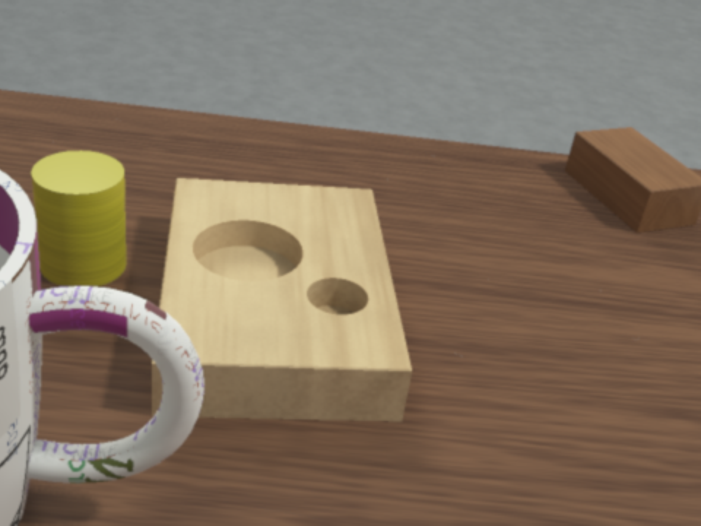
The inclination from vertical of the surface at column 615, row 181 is 0 deg.
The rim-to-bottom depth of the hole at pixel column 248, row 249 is 1.2 centimeters.
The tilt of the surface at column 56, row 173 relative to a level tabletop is 0 deg.
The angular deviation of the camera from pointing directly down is 56 deg.
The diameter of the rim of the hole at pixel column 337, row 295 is 2.1 centimeters.
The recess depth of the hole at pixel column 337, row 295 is 1.2 centimeters.
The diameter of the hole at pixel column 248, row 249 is 4.0 centimeters.
